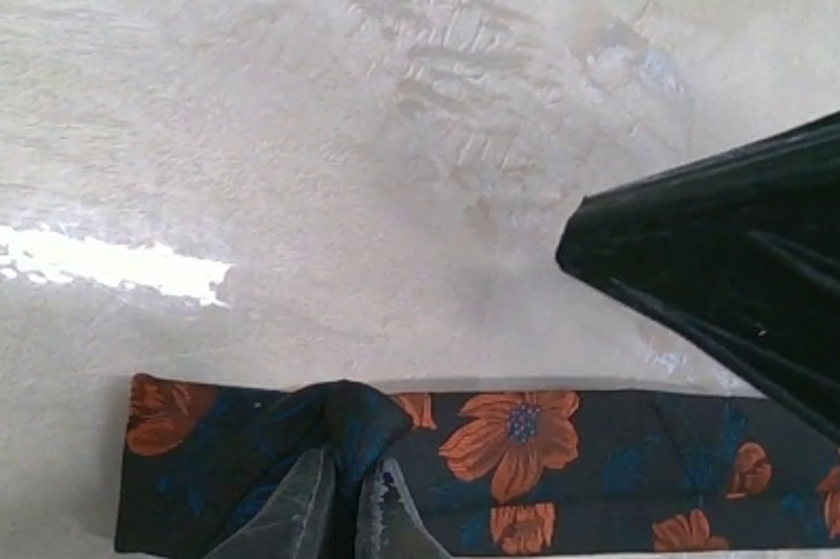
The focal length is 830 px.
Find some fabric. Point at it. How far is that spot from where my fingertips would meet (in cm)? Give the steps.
Where the fingertips would meet: at (350, 476), depth ≈ 14.8 cm
Fabric: at (547, 471), depth ≈ 23.0 cm
Ahead = object depth - fingertip depth = 23.0 - 14.8 = 8.2 cm
Right of the fingertips ≈ 5.1 cm
Down from the fingertips ≈ 1.2 cm
Distance = √(ahead² + right² + down²) = √(8.2² + 5.1² + 1.2²) = 9.7 cm
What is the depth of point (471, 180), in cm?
22.5
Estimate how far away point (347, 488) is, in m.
0.130
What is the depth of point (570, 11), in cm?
24.4
